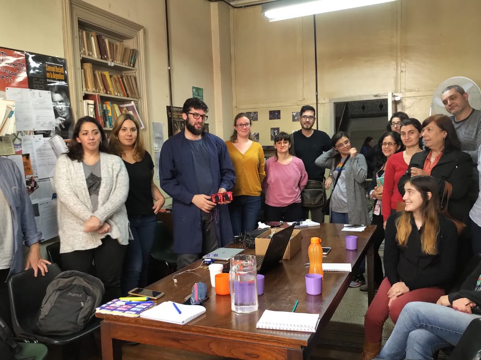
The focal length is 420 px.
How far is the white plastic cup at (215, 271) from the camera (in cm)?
190.9
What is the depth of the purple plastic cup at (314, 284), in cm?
171.1
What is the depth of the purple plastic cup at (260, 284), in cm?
176.2
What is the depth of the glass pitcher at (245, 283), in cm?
157.2
